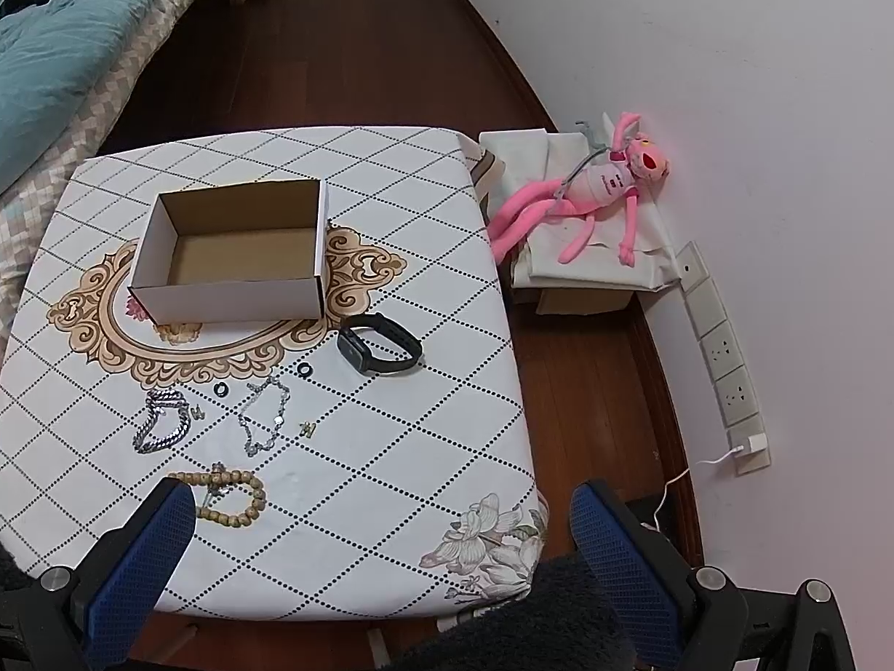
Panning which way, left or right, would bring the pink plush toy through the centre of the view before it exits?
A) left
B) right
B) right
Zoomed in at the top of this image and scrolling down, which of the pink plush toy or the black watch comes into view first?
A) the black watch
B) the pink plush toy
B) the pink plush toy
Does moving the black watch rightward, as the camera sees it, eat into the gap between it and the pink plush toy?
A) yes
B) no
A) yes
